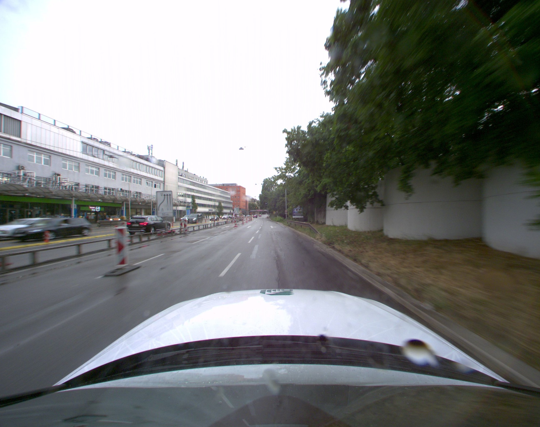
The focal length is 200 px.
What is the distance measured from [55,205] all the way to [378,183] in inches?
1959

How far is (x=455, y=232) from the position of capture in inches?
260

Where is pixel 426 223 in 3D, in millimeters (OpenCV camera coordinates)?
(5491, 388, 7241)

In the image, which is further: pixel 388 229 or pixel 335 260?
pixel 388 229

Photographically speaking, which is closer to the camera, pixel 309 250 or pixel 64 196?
pixel 309 250

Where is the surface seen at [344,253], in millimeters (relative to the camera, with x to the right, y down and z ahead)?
(2525, 1448, 7200)

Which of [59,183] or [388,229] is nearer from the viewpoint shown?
[388,229]

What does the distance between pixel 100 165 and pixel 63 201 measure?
423 inches

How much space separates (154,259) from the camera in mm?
7074

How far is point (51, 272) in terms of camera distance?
5782 mm

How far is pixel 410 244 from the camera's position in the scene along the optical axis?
7.14 meters

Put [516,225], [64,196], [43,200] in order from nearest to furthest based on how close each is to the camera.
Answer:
[516,225] → [64,196] → [43,200]

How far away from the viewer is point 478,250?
16.5 ft

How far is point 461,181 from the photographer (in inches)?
257

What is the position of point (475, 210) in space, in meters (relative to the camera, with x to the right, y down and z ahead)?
(6.33, -0.07, 6.35)

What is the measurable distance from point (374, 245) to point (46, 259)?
12.0 m

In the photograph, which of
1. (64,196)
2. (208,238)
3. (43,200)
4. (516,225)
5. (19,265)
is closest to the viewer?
(516,225)

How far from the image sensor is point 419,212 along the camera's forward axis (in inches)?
293

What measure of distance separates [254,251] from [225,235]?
7.02 m

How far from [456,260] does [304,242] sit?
6.80 meters

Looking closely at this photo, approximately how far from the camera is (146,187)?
189 feet

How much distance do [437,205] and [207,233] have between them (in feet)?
50.8

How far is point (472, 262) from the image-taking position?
13.8ft
